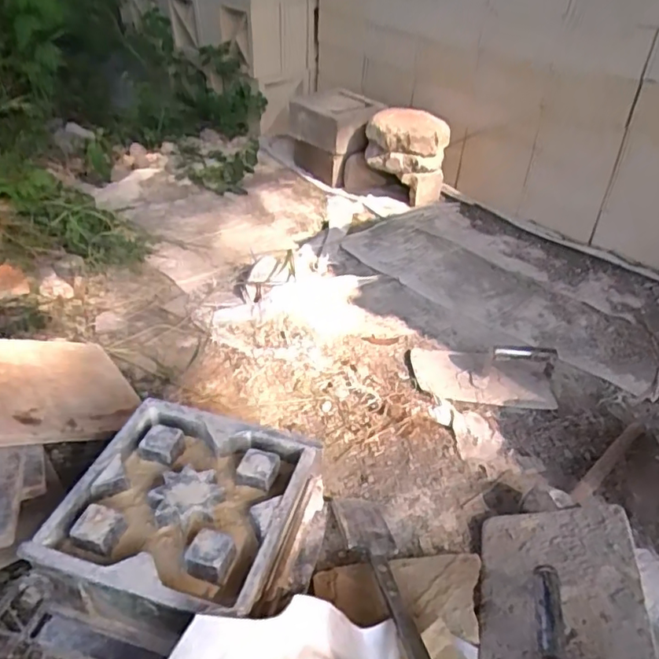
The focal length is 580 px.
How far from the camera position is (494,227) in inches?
59.33

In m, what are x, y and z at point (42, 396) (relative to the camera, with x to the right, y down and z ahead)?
(-0.397, 0.093, 0.793)

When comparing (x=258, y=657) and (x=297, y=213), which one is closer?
(x=258, y=657)

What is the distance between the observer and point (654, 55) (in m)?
1.198

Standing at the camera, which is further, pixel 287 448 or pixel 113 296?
pixel 113 296

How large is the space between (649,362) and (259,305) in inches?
28.45

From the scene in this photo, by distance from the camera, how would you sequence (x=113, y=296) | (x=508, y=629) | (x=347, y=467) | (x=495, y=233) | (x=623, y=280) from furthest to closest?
(x=495, y=233) → (x=623, y=280) → (x=113, y=296) → (x=347, y=467) → (x=508, y=629)

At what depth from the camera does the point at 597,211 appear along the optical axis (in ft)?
4.512

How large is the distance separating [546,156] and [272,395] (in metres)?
0.959

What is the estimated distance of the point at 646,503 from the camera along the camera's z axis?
2.583 feet

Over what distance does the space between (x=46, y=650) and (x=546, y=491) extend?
59.1 centimetres

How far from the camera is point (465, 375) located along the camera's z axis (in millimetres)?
982

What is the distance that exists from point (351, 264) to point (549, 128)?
60.8cm

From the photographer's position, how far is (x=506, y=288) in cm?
125.6

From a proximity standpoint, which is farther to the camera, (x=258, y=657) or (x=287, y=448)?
(x=287, y=448)

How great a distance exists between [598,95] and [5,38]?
1.330 metres

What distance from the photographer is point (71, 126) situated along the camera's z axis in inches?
58.49

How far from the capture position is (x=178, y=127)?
69.84 inches

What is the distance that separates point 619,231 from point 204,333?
989mm

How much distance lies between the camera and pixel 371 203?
1.577 m

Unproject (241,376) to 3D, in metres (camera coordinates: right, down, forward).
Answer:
(-0.149, 0.079, 0.970)

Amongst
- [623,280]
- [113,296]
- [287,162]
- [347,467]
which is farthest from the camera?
[287,162]

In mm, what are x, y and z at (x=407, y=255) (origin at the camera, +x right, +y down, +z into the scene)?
(179, -169, 1321)
